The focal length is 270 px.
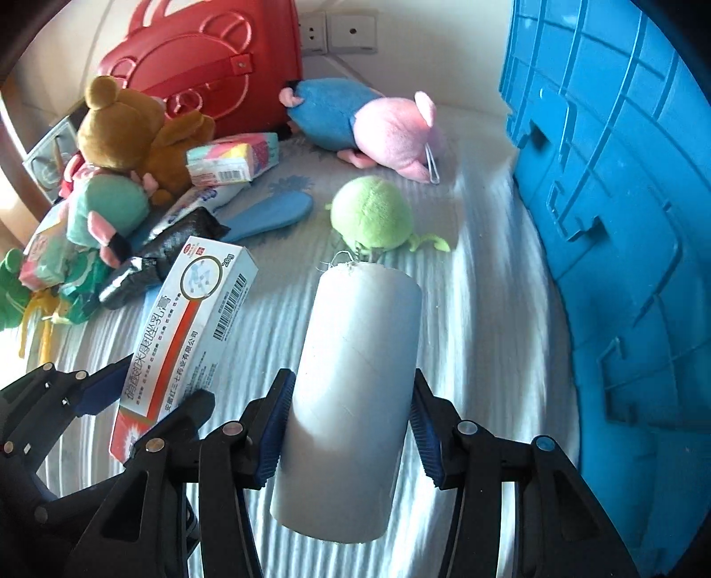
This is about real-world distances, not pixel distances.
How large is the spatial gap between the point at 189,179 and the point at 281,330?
211mm

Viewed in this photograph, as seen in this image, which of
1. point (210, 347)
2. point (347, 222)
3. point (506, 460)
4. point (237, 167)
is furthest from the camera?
point (237, 167)

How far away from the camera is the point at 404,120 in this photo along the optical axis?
0.207 meters

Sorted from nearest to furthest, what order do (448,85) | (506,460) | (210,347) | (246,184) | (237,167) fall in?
(506,460), (210,347), (237,167), (246,184), (448,85)

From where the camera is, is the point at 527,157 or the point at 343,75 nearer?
the point at 527,157

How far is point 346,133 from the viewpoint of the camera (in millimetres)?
247

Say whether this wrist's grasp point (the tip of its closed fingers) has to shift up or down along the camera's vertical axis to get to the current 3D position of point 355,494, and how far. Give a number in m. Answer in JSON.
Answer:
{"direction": "down", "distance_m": 0.020}

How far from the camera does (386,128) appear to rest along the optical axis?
0.702 feet

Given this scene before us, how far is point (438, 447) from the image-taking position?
6.8cm

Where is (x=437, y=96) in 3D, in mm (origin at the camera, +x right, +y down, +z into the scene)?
(156, -373, 371)

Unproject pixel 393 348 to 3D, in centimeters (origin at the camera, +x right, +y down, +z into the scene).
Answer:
(1.4, 1.4, 8.5)

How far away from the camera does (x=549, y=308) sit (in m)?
0.190

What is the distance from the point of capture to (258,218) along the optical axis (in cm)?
23.0

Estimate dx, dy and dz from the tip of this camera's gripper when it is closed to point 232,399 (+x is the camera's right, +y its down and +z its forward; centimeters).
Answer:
(-8.3, 2.9, 4.1)

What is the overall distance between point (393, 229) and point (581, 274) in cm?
16.3

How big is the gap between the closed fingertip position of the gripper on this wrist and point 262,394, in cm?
7.8

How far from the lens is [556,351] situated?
0.175 m

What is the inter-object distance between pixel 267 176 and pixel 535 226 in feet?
0.983

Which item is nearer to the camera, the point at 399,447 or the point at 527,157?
the point at 399,447

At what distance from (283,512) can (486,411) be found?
0.482ft

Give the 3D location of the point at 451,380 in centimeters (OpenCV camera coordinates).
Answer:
(6.9, 5.1, 17.1)

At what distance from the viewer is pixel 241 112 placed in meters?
0.265

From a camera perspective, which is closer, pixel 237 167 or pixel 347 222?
pixel 347 222

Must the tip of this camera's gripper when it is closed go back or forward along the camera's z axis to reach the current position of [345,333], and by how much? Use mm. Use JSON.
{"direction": "back", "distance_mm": 43}

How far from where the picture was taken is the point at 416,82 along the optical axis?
0.351 m

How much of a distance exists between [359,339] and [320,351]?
1.4 cm

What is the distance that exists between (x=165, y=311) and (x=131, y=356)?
0.033 meters
